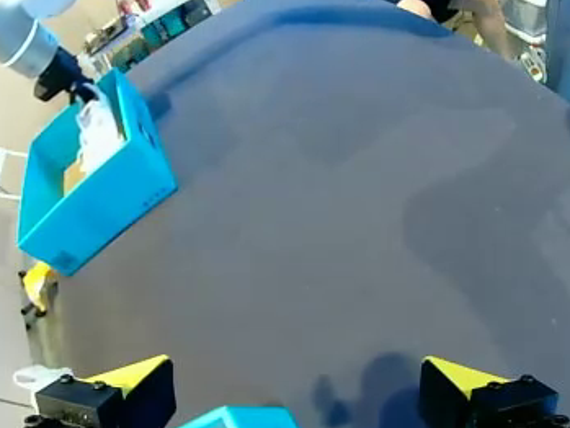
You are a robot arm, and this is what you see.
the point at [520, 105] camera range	45.6 centimetres
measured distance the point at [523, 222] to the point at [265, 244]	35.3 centimetres
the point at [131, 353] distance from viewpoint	46.0 centimetres
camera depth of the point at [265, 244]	48.0 centimetres
